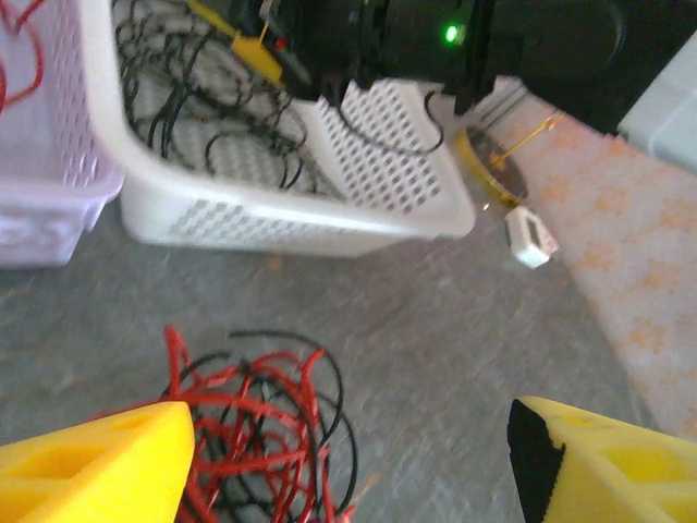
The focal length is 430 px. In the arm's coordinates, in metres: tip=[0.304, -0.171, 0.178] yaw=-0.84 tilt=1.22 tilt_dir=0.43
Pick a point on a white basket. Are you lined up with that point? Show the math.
White basket: pixel (400, 196)
Spot straight below the gripper: (131, 512)
Error right in the picture ~ 0.134 m
Error up in the picture ~ 0.241 m
Picture right, in the arm's axes = (cos(yaw), sin(yaw)) = (cos(-0.84), sin(-0.84)) = (0.667, -0.745)
Picture up, in the arm's axes = (-sin(yaw), cos(yaw)) = (0.745, 0.667)
Move = error right * picture right + error up * picture up = 0.134 * (0.667, -0.745) + 0.241 * (0.745, 0.667) = (0.269, 0.061) m
New position = tip + move = (0.304, -0.171) + (0.269, 0.061) = (0.573, -0.110) m
Distance to move = sqrt(0.269**2 + 0.061**2) = 0.276 m
Lined up (within 0.02 m)? 0.276 >= 0.02, so no
